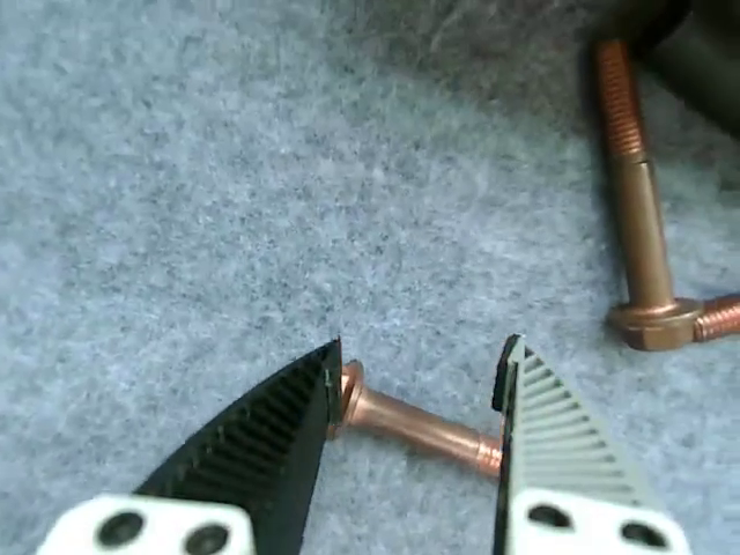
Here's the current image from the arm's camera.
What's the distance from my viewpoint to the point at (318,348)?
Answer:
Approx. 122 mm.
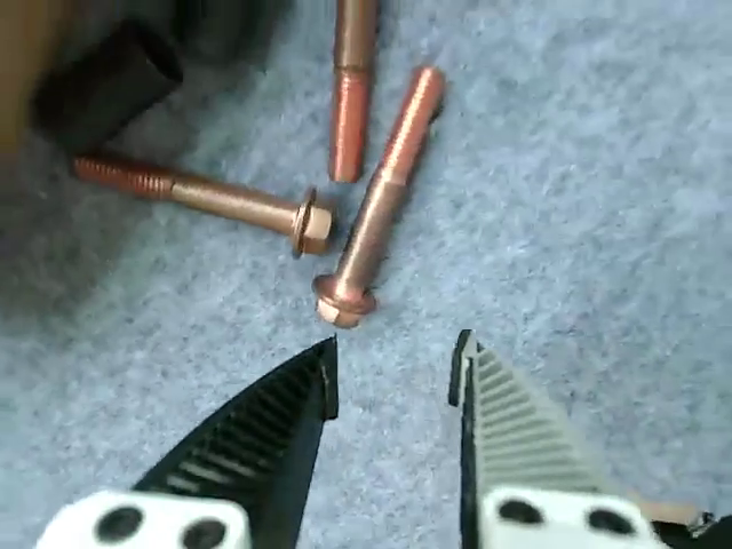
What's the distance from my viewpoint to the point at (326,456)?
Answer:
Approx. 188 mm.
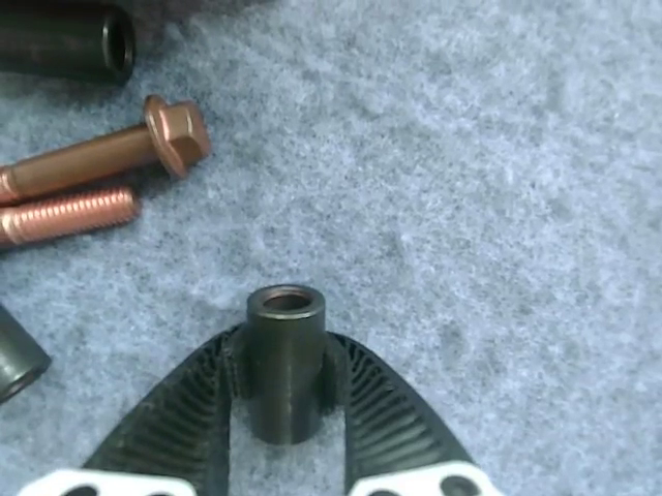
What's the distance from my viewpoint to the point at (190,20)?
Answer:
Approx. 132 mm.
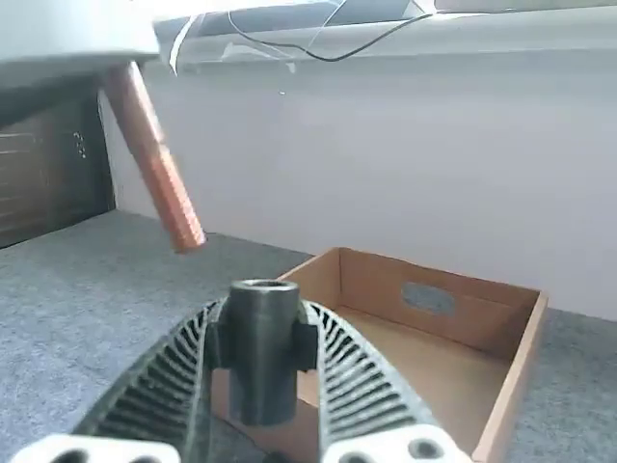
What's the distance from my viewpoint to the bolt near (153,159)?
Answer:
Approx. 120 mm.
